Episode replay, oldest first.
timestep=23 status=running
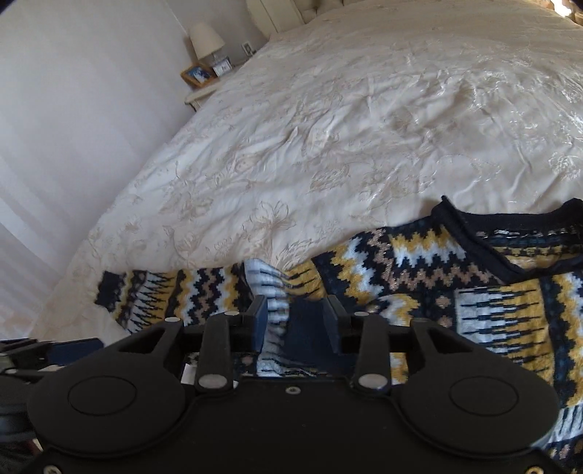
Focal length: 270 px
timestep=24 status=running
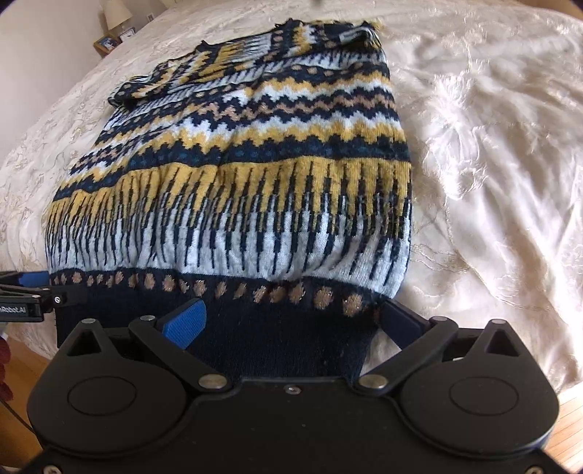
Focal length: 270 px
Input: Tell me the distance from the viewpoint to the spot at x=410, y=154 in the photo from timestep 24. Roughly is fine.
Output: 7 inches from the camera.
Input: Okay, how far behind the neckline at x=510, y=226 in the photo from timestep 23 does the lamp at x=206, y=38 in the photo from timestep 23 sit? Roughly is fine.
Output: Roughly 42 inches.
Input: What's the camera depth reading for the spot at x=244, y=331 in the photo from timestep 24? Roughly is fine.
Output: I'd estimate 6 inches.
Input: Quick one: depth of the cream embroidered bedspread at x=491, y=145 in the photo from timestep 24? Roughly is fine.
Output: Close to 7 inches.
